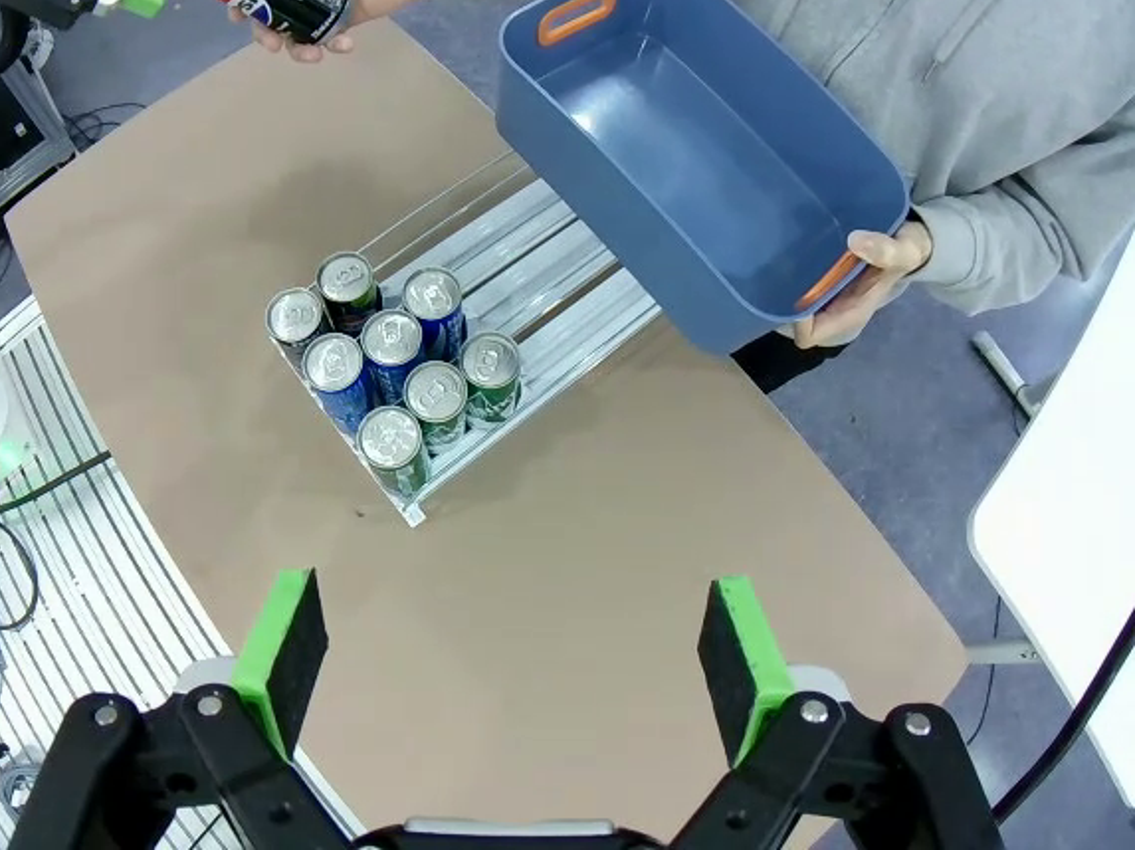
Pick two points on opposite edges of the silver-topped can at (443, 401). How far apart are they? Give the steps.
Physical span ≈ 4.5 cm
Edges: (417, 415), (467, 390)
Span in the image = √((467 − 417)² + (415 − 390)²) = 56 px
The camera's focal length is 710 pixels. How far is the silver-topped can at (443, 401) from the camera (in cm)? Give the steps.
Depth = focal length × physical span / span in the image = 710 × 4.5 / 56 = 57.1 cm
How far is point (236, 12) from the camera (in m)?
0.384
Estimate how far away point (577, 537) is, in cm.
68.2
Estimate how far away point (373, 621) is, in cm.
65.2
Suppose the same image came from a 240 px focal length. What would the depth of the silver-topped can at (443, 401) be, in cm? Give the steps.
Depth = focal length × physical span / span in the image = 240 × 4.5 / 56 = 19.3 cm
